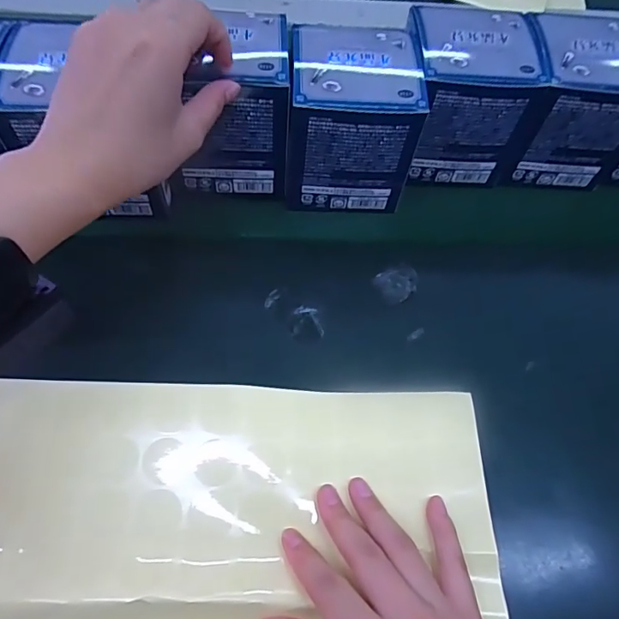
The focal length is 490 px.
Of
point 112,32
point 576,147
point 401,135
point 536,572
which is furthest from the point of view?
point 576,147

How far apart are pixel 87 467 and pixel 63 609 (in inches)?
2.57

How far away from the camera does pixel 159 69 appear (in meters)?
0.216

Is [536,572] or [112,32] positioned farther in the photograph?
[536,572]

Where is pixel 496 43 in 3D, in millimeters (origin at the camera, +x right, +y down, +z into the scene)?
(122, -173, 318)

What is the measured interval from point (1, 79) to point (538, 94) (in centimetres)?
32.0

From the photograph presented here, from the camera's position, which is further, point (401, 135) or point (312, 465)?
point (401, 135)

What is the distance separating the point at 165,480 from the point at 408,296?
187mm

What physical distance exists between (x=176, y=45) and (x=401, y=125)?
0.138 m

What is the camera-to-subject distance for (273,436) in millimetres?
274

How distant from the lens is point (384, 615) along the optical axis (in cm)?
20.8

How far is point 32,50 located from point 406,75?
0.221 m

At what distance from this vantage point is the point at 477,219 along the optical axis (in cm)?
40.1

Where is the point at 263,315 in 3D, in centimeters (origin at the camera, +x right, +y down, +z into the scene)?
(-3.0, 0.4, 31.4)

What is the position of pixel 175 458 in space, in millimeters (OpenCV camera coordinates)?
(-73, 81, 267)

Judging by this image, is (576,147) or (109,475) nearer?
(109,475)

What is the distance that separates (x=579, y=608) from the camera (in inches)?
9.60

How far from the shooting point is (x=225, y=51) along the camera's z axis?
0.854ft

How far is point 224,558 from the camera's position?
247 mm

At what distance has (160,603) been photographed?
22.8cm

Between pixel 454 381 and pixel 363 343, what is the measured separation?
0.198 feet

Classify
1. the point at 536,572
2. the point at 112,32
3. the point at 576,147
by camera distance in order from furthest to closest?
1. the point at 576,147
2. the point at 536,572
3. the point at 112,32

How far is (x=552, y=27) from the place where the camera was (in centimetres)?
33.2
